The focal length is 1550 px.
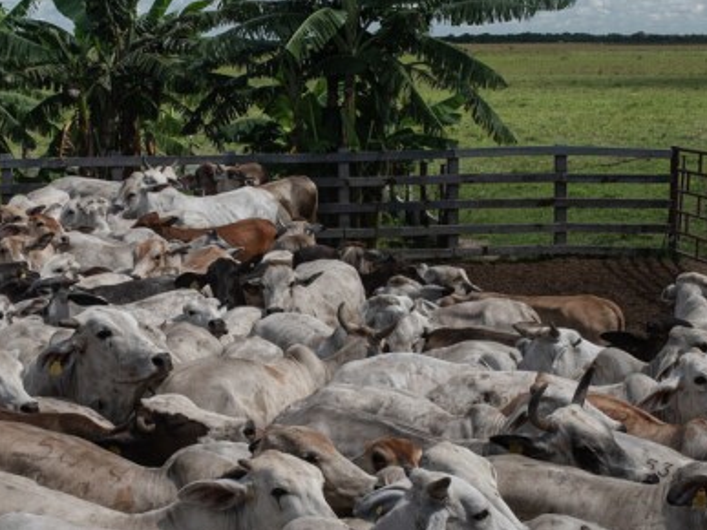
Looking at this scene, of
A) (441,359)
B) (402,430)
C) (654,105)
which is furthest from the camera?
(654,105)

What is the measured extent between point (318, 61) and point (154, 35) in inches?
239

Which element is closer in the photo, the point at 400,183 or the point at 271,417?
the point at 271,417

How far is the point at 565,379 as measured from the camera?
34.6 feet

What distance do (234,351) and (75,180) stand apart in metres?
11.5

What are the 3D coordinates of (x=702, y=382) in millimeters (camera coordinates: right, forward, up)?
(2220, 9923, -751)

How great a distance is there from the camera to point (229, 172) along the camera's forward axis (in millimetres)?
22488

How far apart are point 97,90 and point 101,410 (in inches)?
745

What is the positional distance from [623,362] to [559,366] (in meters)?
0.55

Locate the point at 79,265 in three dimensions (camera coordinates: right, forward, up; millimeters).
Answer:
(-2812, 15917, -10)

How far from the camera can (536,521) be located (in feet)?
24.1

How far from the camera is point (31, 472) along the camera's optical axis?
8.25 m

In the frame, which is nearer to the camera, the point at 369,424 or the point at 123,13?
the point at 369,424

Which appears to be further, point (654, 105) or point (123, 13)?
point (654, 105)

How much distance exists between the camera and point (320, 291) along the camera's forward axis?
14293 millimetres

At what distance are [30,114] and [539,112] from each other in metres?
37.6

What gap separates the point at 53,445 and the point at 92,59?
71.5 ft

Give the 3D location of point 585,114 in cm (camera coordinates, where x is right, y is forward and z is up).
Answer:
(909, 6157, 589)

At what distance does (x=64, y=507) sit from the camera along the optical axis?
744 centimetres

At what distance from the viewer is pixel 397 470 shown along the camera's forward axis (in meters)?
7.82

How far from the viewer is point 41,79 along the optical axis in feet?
95.3

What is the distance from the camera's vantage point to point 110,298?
14.0 meters

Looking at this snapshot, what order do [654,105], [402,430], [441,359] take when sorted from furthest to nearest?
[654,105] → [441,359] → [402,430]
